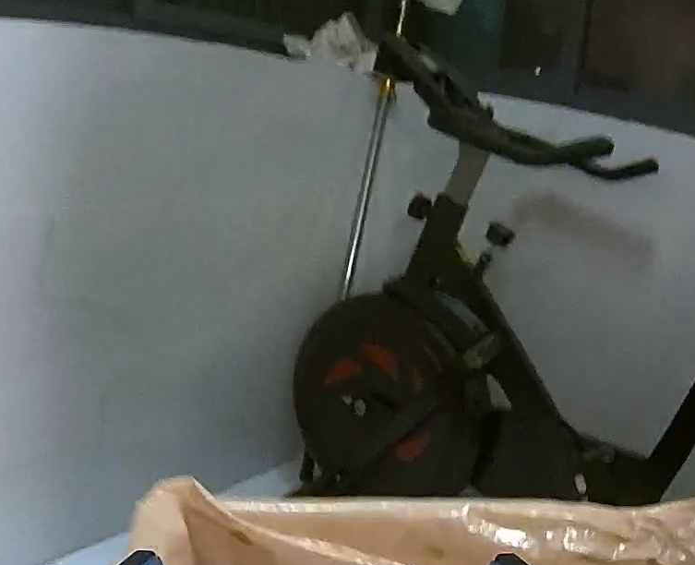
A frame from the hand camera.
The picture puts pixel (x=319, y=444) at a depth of 1.5 metres.
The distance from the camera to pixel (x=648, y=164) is 1.2 metres.
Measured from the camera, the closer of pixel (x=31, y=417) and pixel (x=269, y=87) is pixel (x=31, y=417).
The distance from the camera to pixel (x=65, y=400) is 1.1 metres.
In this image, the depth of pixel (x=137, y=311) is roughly 1.2 metres.
